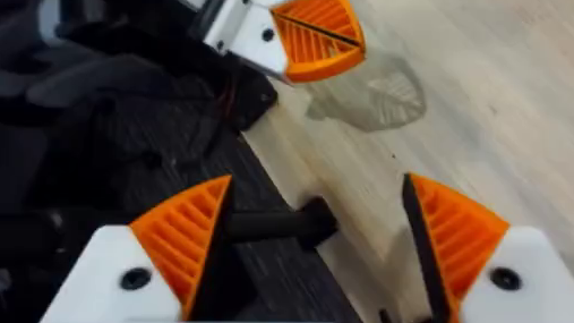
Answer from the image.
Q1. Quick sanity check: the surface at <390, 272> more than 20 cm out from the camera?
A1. yep

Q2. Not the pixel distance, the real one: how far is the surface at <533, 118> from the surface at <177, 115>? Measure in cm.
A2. approx. 165 cm

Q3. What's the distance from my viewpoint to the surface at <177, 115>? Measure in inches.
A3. approx. 73 in

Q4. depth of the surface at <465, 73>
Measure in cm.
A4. approx. 41 cm

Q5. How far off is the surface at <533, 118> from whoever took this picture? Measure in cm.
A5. approx. 37 cm

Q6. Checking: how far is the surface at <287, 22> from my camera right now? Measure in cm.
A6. approx. 31 cm

